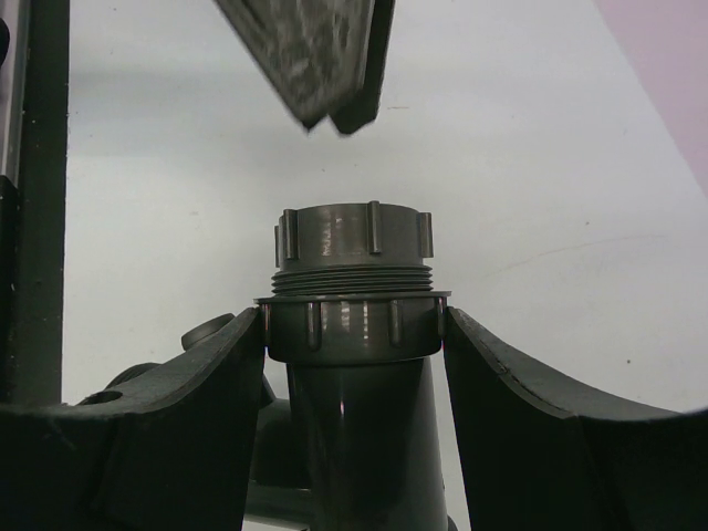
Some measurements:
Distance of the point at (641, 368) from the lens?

41.0 centimetres.

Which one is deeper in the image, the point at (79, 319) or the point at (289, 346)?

The point at (79, 319).

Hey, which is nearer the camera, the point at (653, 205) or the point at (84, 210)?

The point at (84, 210).

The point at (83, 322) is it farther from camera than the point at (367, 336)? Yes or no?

Yes.

